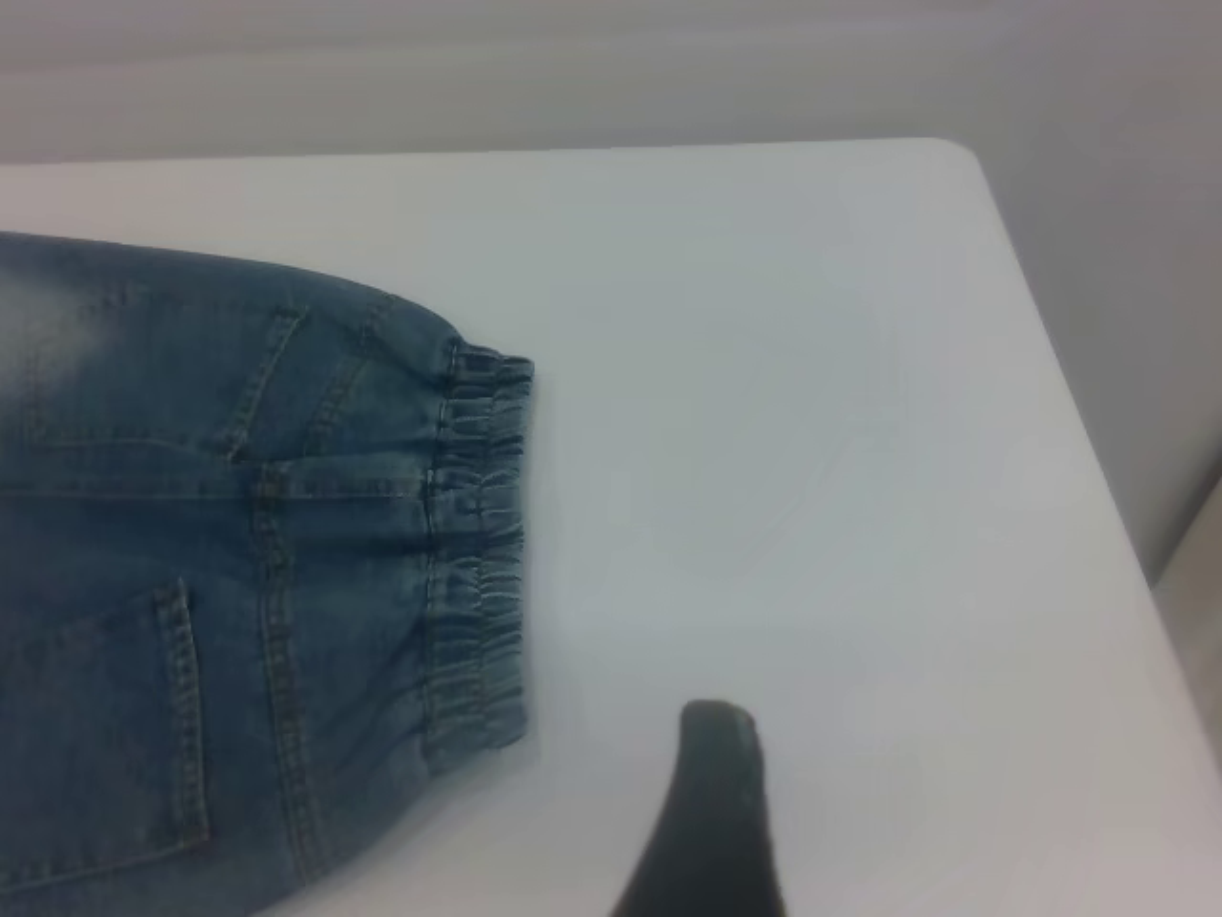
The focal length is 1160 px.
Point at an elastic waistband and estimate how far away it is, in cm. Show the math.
Location: (472, 640)
Edge pixels: (430, 557), (522, 559)
Apparent span = √((522 − 430)² + (559 − 557)²) = 92 px
Physical span ≈ 4.1 cm
Distance = focal length × physical span / apparent span = 1160 × 4.1 / 92 = 51.7 cm
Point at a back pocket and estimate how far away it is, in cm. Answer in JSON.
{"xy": [100, 696], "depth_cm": 47.8}
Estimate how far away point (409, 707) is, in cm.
47.4
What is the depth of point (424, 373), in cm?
59.8
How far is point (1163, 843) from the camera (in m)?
0.45
